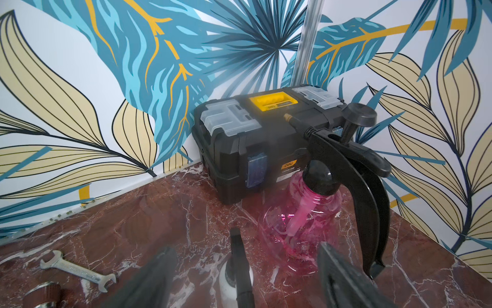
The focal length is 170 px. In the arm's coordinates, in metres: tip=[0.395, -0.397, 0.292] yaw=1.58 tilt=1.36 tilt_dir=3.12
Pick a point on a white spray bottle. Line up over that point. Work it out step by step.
White spray bottle: at (235, 277)
Spot straight below the gripper: (235, 300)
Error right in the image ≈ 0.000 m
Error up in the image ≈ 0.018 m
Image right, in the arm's axes = (cos(yaw), sin(yaw)) = (cos(1.58), sin(1.58)) = (-0.009, 1.000)
Image up, in the arm's axes = (-sin(yaw), cos(yaw)) = (-1.000, -0.009)
Move = error right × image right + error up × image up = 0.000 × (-0.009, 1.000) + 0.018 × (-1.000, -0.009) = (-0.018, 0.000) m
Goal = tip + move = (0.395, -0.397) + (-0.018, 0.000) = (0.377, -0.397) m
Distance to move = √((-0.018)² + 0.000²) = 0.018 m
Lined up before moving (within 0.02 m)? 0.018 < 0.02, so yes
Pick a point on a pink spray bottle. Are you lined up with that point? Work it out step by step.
Pink spray bottle: at (300, 213)
Spot straight below the gripper: (235, 300)
Error right in the image ≈ 0.101 m
Error up in the image ≈ 0.110 m
Image right, in the arm's axes = (cos(yaw), sin(yaw)) = (cos(1.58), sin(1.58)) = (-0.009, 1.000)
Image up, in the arm's axes = (-sin(yaw), cos(yaw)) = (-1.000, -0.009)
Move = error right × image right + error up × image up = 0.101 × (-0.009, 1.000) + 0.110 × (-1.000, -0.009) = (-0.111, 0.100) m
Goal = tip + move = (0.395, -0.397) + (-0.111, 0.100) = (0.284, -0.297) m
Distance to move = √((-0.111)² + 0.100²) = 0.149 m
Lined up (within 0.02 m)? 0.149 ≥ 0.02, so no
